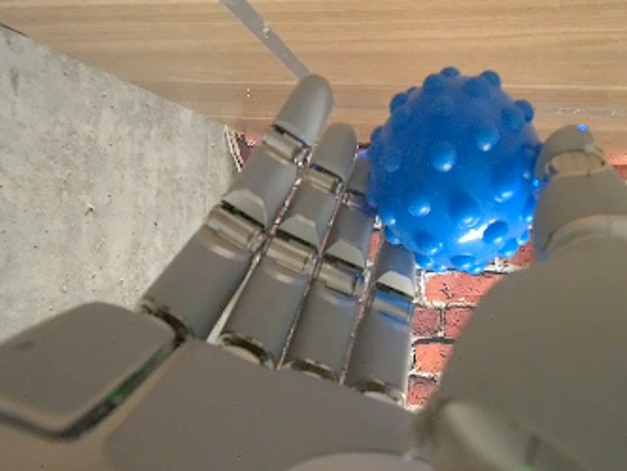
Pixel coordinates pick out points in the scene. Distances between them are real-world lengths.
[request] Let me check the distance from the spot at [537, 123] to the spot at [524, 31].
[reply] About 27.8cm.
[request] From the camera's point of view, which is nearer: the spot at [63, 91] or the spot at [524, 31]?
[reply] The spot at [524, 31].
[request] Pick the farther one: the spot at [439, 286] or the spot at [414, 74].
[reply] The spot at [439, 286].
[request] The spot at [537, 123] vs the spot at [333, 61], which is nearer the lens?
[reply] The spot at [333, 61].
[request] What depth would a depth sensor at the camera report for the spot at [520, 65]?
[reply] About 33.8cm.
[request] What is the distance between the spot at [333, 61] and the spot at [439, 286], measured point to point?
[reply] About 52.2cm.
